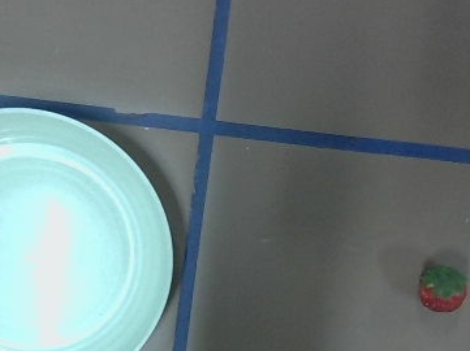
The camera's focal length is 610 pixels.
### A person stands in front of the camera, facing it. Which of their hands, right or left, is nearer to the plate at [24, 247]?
Right

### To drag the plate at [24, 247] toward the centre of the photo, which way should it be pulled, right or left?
Right

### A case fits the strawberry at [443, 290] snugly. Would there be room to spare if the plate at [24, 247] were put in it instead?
No

